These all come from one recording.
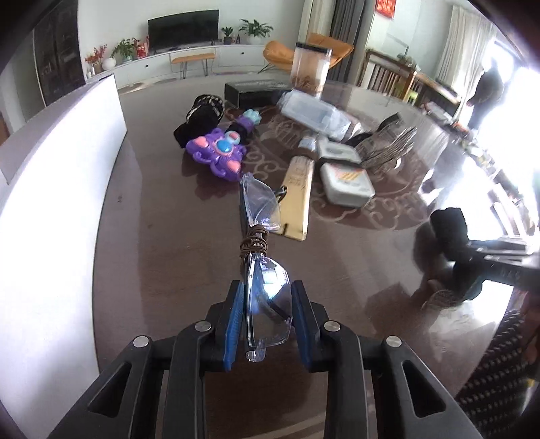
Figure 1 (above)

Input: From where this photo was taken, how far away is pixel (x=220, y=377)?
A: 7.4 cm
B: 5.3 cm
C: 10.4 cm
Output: C
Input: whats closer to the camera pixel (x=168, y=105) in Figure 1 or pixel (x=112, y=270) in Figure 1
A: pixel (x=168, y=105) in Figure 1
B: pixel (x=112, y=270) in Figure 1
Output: B
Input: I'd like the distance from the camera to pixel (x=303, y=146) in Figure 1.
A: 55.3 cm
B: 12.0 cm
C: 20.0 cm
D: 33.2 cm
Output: C
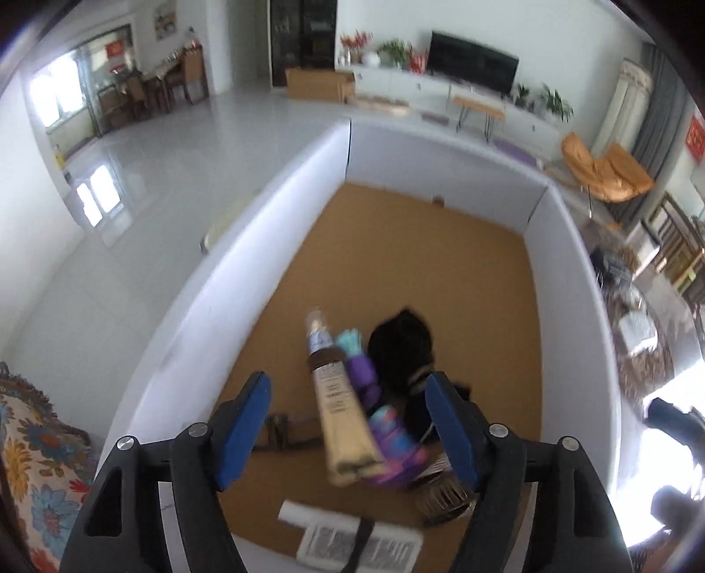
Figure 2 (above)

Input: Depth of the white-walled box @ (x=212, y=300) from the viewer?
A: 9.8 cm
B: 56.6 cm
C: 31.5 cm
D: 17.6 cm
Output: D
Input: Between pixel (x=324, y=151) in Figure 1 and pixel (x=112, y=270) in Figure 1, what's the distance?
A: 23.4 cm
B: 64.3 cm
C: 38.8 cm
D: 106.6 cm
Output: A
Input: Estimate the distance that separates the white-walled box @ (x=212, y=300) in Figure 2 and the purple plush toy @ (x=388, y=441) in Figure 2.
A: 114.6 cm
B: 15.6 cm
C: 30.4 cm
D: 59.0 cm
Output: B
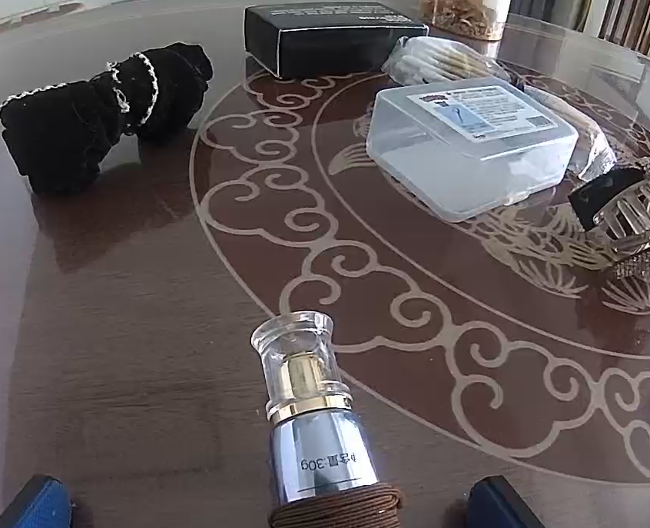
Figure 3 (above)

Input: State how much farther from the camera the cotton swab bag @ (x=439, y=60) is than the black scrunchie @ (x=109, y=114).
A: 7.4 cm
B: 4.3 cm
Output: A
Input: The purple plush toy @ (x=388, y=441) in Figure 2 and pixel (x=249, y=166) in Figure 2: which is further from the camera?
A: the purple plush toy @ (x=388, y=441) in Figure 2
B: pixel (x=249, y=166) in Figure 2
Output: B
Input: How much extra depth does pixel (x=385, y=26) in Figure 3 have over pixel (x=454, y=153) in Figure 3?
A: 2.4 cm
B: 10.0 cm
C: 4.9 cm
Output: B
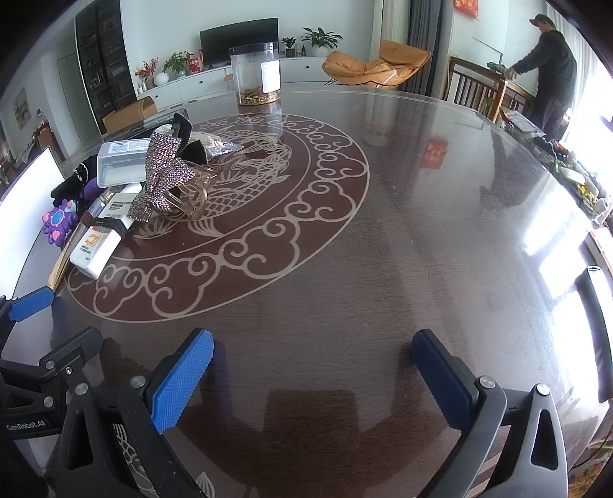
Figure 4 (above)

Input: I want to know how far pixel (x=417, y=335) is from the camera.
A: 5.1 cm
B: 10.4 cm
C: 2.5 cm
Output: B
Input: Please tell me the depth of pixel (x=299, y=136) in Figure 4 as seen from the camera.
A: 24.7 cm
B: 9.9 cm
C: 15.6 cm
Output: A
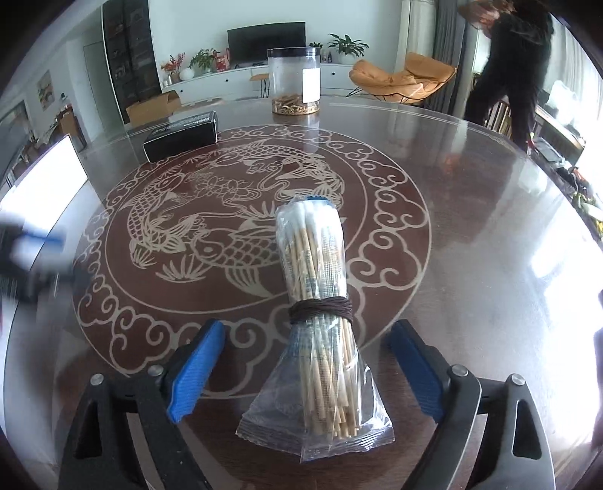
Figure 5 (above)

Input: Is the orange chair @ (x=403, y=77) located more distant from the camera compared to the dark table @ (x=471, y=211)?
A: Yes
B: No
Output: A
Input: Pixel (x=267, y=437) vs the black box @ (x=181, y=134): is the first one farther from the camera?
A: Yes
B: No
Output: B
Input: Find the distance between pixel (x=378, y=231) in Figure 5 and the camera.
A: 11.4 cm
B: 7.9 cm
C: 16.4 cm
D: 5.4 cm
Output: C
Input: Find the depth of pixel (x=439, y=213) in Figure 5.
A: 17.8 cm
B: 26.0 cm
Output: A
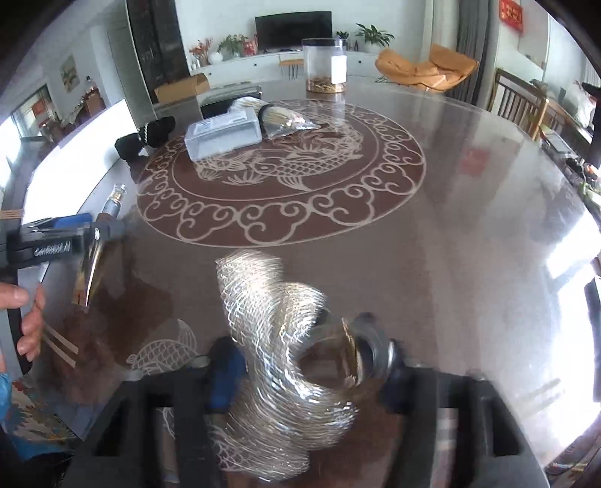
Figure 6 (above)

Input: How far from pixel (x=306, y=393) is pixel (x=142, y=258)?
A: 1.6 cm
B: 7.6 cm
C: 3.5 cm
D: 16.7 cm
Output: D
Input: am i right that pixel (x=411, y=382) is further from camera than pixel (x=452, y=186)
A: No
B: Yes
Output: A
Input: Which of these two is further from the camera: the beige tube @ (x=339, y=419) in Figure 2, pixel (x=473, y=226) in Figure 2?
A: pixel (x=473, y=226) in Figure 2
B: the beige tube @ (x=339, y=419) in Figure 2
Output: A
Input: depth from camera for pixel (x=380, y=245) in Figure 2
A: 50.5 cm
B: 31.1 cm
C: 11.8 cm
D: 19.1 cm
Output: B
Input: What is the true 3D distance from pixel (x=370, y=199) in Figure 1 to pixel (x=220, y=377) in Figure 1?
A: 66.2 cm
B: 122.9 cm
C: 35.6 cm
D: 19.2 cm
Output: D
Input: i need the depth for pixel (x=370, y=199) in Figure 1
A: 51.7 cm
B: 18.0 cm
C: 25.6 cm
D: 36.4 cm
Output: B
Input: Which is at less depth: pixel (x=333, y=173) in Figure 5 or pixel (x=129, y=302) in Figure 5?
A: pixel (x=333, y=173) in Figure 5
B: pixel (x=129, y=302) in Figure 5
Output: B
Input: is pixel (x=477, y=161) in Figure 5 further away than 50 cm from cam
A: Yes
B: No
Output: B
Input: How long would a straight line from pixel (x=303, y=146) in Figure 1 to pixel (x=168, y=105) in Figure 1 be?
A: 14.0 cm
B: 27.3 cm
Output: B
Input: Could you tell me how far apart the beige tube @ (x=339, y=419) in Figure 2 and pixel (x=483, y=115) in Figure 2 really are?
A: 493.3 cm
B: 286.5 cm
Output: B
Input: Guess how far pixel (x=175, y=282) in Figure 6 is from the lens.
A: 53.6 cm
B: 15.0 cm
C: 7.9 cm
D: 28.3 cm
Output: B
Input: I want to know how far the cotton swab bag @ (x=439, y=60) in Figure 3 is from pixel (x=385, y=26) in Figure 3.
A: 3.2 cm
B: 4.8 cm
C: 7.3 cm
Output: B
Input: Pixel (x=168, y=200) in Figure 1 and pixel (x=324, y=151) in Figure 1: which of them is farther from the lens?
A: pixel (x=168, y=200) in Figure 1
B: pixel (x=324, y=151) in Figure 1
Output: B
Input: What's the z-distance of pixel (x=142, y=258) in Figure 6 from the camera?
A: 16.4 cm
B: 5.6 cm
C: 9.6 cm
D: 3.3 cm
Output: A
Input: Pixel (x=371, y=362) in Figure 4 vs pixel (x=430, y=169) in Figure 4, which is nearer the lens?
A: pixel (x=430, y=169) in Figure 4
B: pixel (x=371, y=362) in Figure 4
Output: B
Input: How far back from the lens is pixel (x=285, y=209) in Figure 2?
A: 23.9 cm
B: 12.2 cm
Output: A
